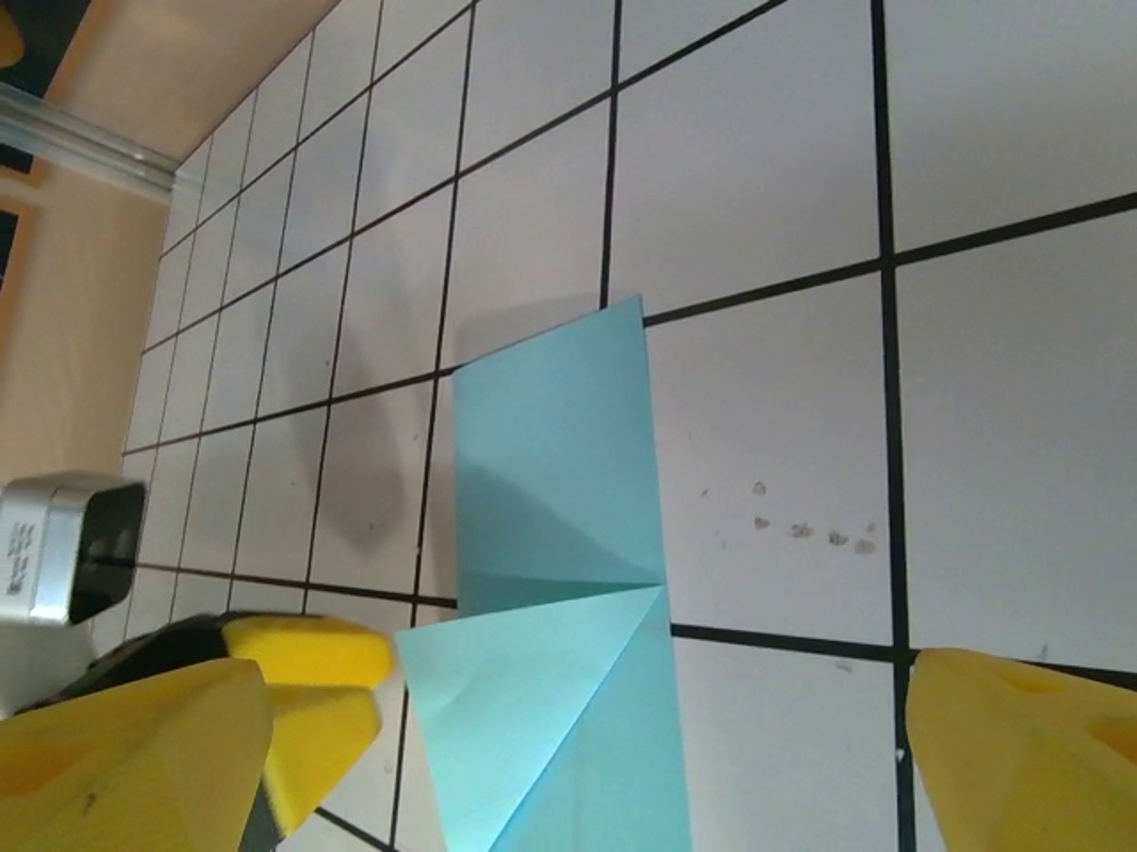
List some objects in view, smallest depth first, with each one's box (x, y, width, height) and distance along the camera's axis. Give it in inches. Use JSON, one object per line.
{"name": "silver camera", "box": [0, 472, 146, 153], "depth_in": 8.1}
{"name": "light blue paper", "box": [398, 300, 293, 552], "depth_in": 9.1}

